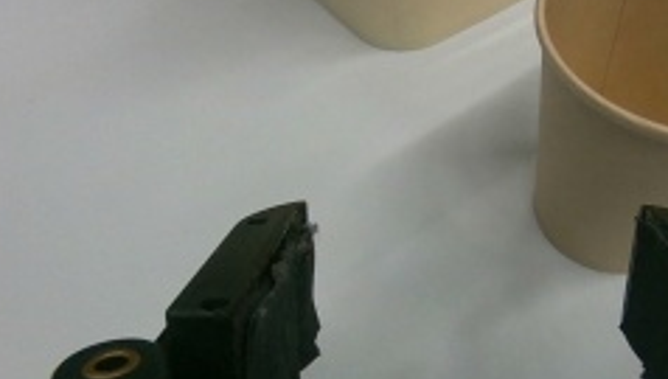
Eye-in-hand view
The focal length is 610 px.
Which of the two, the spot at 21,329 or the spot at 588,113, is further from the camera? The spot at 21,329.
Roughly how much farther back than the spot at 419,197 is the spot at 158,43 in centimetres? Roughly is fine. 7 cm.
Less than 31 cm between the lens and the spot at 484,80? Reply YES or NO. YES.
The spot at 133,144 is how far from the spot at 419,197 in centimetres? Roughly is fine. 12 cm.
